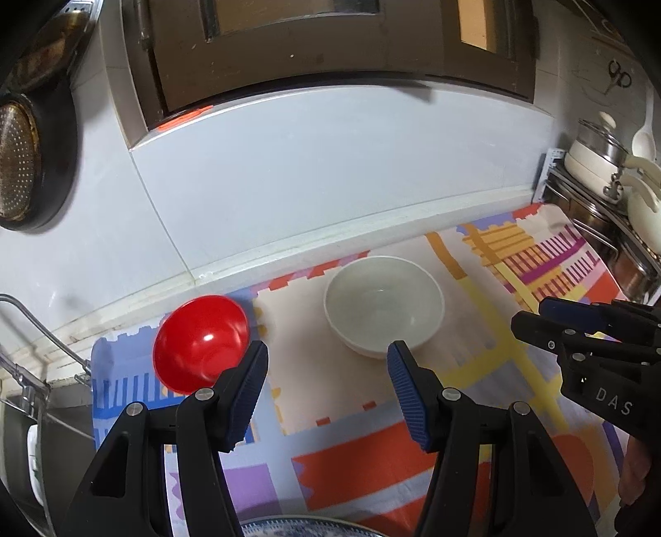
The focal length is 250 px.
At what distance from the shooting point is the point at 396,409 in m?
0.225

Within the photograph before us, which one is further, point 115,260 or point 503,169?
point 503,169

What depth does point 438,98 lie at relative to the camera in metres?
0.245

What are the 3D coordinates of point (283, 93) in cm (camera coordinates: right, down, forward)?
(-4.5, -19.1, 20.5)

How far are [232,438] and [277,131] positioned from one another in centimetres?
26.7

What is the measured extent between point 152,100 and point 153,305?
0.280 metres

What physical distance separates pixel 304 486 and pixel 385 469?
7.7cm

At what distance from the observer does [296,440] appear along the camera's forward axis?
214 millimetres

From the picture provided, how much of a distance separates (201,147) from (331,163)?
15.0 centimetres

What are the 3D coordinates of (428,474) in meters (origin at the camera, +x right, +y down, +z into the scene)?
(0.095, 0.182, 0.174)

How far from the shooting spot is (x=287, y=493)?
175 millimetres

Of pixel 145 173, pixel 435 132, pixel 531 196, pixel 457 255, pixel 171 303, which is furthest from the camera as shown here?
pixel 531 196

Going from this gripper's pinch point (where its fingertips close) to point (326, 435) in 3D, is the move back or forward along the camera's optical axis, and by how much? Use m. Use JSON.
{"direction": "forward", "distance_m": 0.085}

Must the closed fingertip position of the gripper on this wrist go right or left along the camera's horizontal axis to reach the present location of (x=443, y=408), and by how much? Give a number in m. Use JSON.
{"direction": "right", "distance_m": 0.038}

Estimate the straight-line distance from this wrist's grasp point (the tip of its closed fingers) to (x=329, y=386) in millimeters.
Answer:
142

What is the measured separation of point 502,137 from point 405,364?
1.489 feet

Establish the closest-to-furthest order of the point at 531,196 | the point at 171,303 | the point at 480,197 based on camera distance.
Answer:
1. the point at 171,303
2. the point at 480,197
3. the point at 531,196

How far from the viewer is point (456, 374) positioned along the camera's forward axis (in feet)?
0.790

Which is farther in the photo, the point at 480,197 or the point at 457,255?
the point at 480,197

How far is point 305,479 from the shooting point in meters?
0.185

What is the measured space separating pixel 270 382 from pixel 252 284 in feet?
0.464

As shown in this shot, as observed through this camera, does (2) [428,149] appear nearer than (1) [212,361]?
No

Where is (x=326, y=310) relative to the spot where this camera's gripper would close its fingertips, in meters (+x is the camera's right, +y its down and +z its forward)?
(-0.001, -0.005, 0.124)

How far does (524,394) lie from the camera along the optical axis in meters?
0.204

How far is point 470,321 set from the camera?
11.11 inches

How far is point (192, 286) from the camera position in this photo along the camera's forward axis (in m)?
0.316

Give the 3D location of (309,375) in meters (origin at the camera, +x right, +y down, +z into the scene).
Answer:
(-0.020, 0.102, 0.261)
